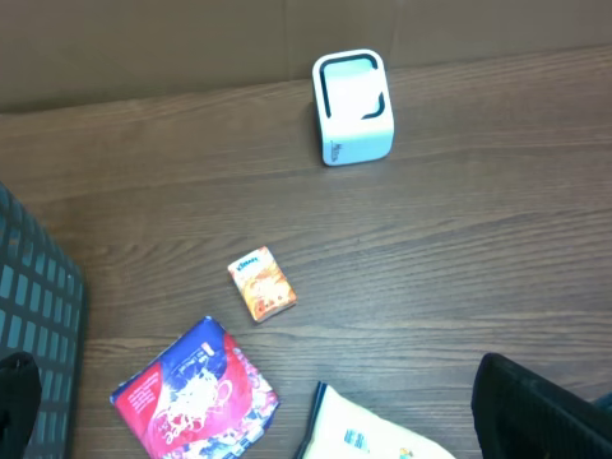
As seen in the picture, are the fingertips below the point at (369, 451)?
no

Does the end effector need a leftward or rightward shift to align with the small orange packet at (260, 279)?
right

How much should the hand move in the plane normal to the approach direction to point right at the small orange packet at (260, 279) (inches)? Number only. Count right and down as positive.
[0.5, 7.4]

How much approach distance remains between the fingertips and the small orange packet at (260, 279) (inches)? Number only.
13.0

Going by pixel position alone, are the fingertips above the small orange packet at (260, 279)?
no

